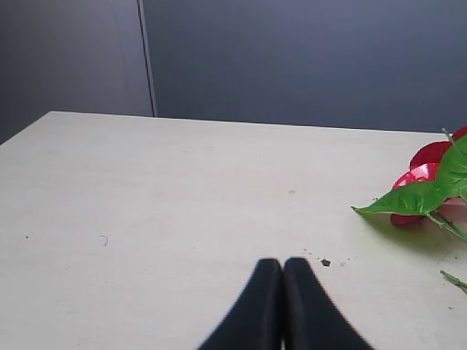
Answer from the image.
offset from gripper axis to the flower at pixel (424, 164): right: 15.7 cm, then down: 9.2 cm
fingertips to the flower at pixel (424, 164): 40.3 cm
